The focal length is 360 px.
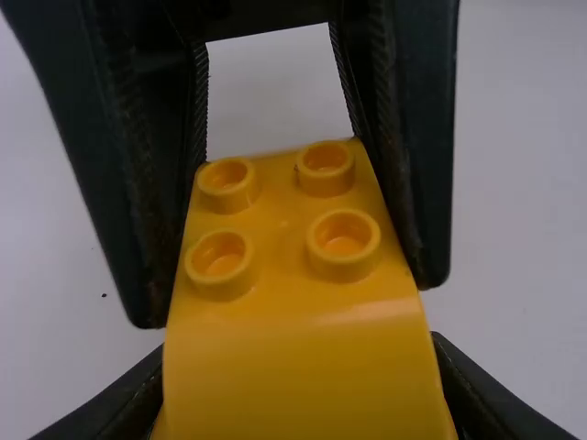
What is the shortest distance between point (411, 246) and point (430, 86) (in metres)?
0.020

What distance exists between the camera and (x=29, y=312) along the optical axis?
0.382ft

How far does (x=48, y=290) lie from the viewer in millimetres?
121

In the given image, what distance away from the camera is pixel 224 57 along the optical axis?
0.714 feet

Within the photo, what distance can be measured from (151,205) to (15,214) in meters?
0.134

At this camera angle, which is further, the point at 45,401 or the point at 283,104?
the point at 283,104

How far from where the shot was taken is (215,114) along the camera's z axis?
0.595ft

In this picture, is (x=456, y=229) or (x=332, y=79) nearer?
(x=456, y=229)

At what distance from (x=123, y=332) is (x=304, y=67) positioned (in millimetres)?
167

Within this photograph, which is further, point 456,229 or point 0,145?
point 0,145

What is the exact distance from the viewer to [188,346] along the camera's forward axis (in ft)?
0.150

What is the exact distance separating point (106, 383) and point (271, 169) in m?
0.084

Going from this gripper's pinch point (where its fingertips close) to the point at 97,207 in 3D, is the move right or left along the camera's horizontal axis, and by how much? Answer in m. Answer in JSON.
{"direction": "left", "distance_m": 0.026}

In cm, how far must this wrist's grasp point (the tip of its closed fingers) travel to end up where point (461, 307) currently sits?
5.4

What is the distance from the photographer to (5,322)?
115 millimetres

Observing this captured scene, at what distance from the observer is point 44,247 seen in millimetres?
133

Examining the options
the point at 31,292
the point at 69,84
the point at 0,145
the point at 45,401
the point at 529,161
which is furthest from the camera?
the point at 0,145

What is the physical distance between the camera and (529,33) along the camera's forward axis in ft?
0.731

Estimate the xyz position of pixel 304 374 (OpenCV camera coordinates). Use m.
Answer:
(0.000, 0.018, 0.043)

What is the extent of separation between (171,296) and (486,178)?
0.451ft

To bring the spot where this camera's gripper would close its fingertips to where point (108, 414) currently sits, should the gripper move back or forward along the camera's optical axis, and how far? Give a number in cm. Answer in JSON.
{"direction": "back", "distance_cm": 4.1}

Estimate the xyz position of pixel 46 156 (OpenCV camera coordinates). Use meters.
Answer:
(-0.119, -0.031, 0.166)

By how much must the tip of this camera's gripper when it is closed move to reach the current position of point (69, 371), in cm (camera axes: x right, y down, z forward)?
(-6.9, 0.9, 0.9)

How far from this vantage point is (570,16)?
9.19 inches

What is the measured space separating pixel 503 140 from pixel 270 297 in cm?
15.5

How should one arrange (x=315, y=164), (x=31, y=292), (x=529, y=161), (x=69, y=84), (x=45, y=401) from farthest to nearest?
1. (x=529, y=161)
2. (x=31, y=292)
3. (x=45, y=401)
4. (x=315, y=164)
5. (x=69, y=84)

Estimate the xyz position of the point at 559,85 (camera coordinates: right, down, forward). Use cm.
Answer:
(13.5, -7.2, 18.6)
